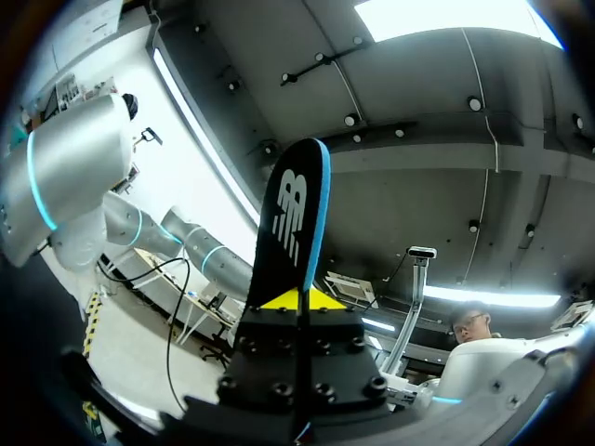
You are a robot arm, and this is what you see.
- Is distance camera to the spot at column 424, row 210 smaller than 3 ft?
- No
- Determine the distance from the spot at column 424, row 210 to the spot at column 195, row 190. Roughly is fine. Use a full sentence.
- Between the spot at column 424, row 210 and the spot at column 195, row 190, the distance is 11 ft.
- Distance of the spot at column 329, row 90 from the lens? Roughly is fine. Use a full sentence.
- From the lens, the spot at column 329, row 90 is about 6 ft away.
